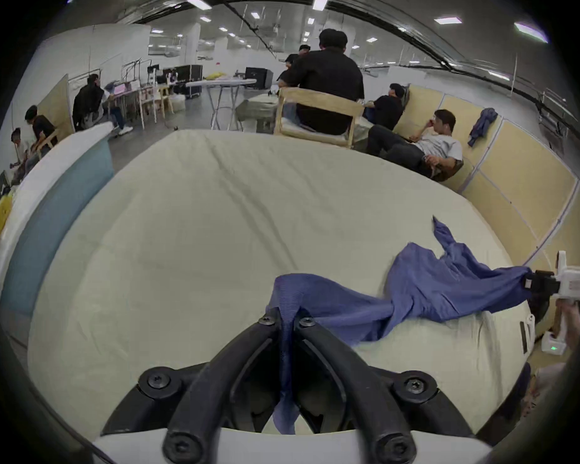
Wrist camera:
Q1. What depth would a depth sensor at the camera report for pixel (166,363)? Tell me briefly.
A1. 15.4 cm or so.

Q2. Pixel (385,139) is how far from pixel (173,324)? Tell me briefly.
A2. Estimated: 171.3 cm.

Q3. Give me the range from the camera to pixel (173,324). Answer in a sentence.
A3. I'd estimate 19.1 cm.

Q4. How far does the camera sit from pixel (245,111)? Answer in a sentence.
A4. Its depth is about 146.1 cm.

